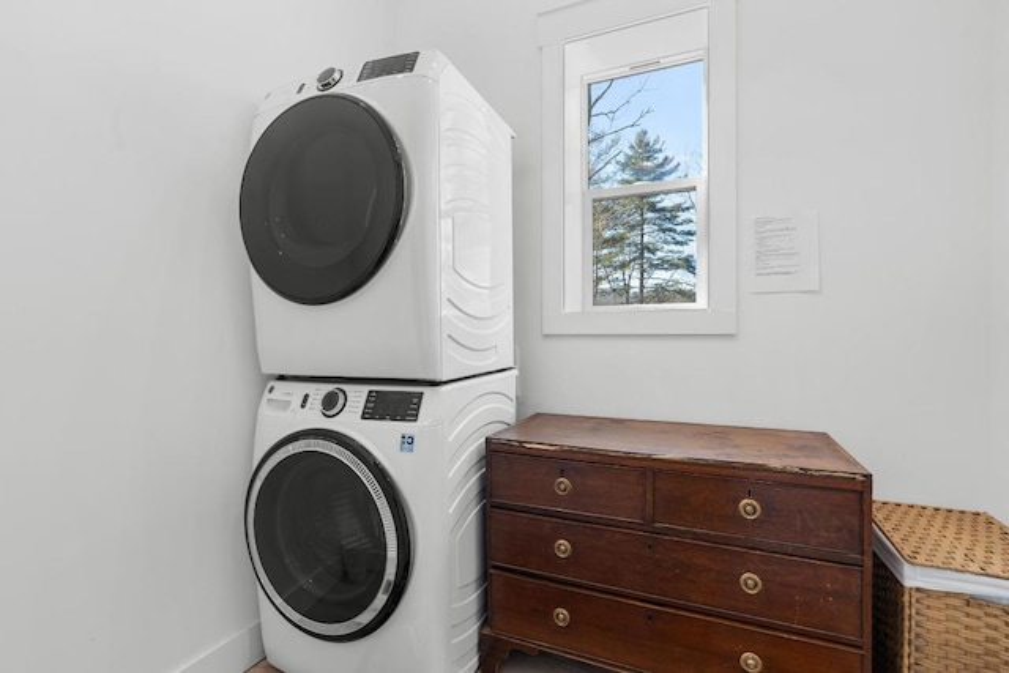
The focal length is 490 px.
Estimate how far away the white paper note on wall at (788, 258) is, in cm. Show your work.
Opposite edges: (784, 213), (784, 292)
Real span ~ 27.7 cm
Apparent span = 292 - 213 = 79 px
Distance from the camera = focal length * real span / apparent span = 490 * 27.7 / 79 = 171.8 cm
